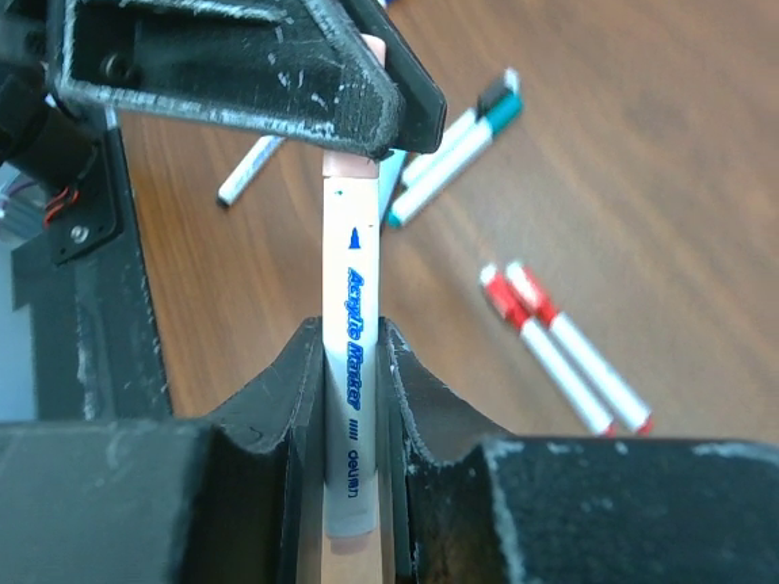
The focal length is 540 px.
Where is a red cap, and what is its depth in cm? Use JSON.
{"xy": [533, 296], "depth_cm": 30.1}
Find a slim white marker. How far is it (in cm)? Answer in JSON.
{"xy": [350, 239], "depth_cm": 12.0}
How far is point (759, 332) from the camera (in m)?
0.267
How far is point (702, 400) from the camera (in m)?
0.264
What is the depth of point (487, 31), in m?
0.405
